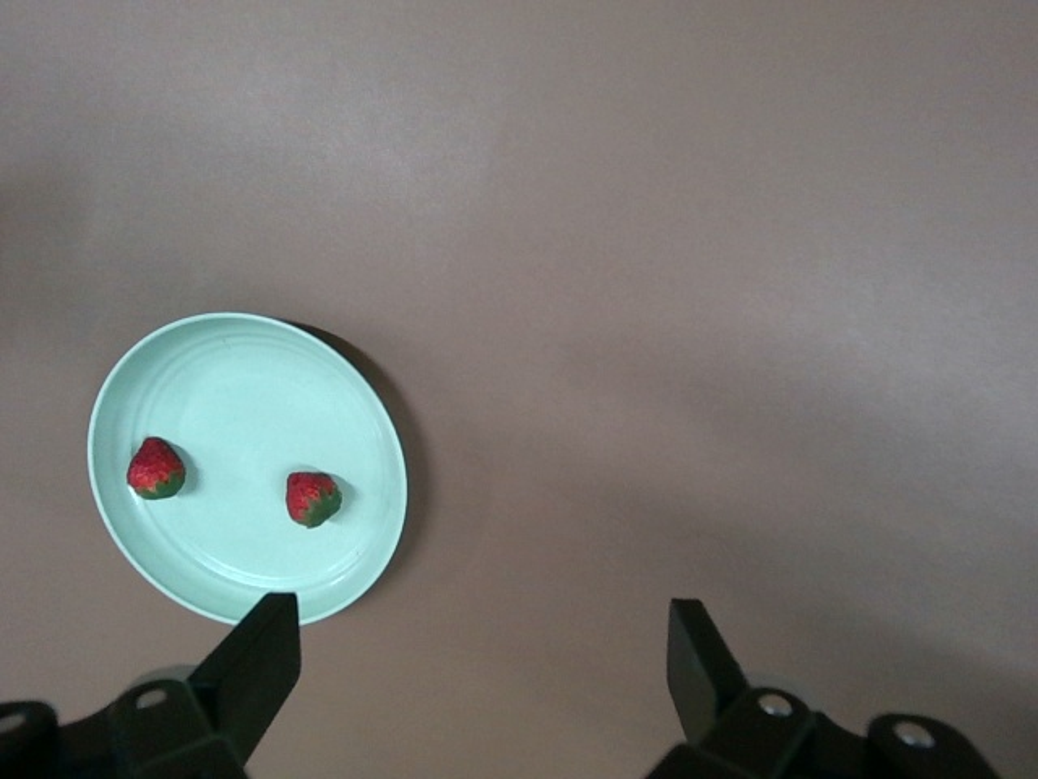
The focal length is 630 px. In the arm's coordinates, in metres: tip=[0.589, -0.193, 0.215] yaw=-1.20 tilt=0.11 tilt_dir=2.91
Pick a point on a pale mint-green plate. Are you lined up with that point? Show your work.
Pale mint-green plate: pixel (244, 390)
Spot straight below the gripper: (530, 433)
Gap right in the image ≈ -0.176 m
Gap up in the image ≈ 0.028 m
Image right, in the arm's axes = (cos(yaw), sin(yaw)) = (cos(-1.20), sin(-1.20)) = (0.362, -0.932)
Image up, in the arm's axes = (-sin(yaw), cos(yaw)) = (0.932, 0.362)
Move = gap right * image right + gap up * image up = -0.176 * (0.362, -0.932) + 0.028 * (0.932, 0.362) = (-0.038, 0.174) m
Target = tip + move = (0.589, -0.193) + (-0.038, 0.174) = (0.551, -0.019) m
Length of the move = sqrt((-0.038)^2 + 0.174^2) = 0.178 m
Lined up (within 0.02 m)? 0.178 >= 0.02, so no
